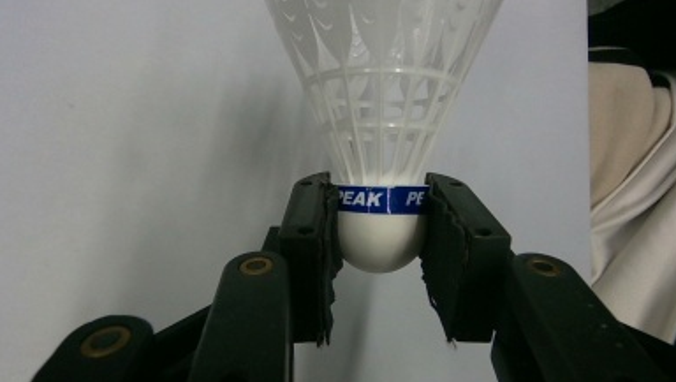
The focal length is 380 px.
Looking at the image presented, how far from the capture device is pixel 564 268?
0.232ft

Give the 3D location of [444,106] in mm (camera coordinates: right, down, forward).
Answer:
(24, -19, 87)

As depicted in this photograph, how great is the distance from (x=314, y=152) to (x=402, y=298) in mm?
67

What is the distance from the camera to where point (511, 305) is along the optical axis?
0.068 m

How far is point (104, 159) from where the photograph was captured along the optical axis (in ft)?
0.496

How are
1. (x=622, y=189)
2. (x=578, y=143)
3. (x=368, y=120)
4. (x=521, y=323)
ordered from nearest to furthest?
(x=521, y=323) → (x=368, y=120) → (x=578, y=143) → (x=622, y=189)

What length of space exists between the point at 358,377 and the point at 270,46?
0.139m

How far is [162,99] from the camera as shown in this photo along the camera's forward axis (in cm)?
15.9

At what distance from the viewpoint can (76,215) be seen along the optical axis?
0.477 feet

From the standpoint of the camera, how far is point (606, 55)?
0.838ft

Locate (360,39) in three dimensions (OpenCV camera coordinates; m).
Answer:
(0.004, -0.031, 0.077)

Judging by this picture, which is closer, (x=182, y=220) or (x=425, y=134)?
(x=425, y=134)

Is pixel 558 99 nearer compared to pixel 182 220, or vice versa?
pixel 182 220

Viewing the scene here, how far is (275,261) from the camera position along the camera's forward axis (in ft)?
0.238

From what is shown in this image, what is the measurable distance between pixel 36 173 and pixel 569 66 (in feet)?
0.753

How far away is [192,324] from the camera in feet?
0.225

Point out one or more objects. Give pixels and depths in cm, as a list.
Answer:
- white plastic shuttlecock [382, 95]: 8.2 cm
